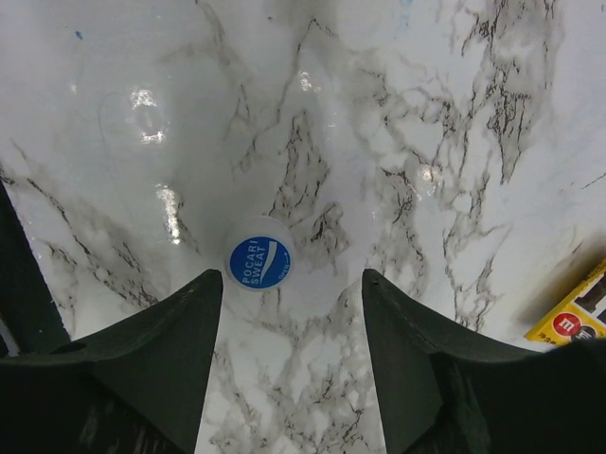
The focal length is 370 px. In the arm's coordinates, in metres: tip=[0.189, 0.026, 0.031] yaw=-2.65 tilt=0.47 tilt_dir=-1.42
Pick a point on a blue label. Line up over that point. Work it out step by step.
Blue label: pixel (259, 262)
Where the gripper would land: (288, 269)
Offset right in the picture ≈ -0.011 m
Offset up in the picture ≈ 0.005 m
Picture right, in the arm's axes = (cos(yaw), sin(yaw)) = (cos(-2.65), sin(-2.65)) = (-0.882, -0.472)
Picture up, in the arm's axes = (-sin(yaw), cos(yaw)) = (0.472, -0.882)
Move = offset right × picture right + offset up × picture up = -0.011 × (-0.882, -0.472) + 0.005 × (0.472, -0.882) = (0.012, 0.001) m
New position = tip + move = (0.189, 0.026) + (0.012, 0.001) = (0.201, 0.027) m
Length of the move = √(0.012² + 0.001²) = 0.012 m
Lined up to begin with (within 0.02 m)? 0.012 < 0.02, so yes
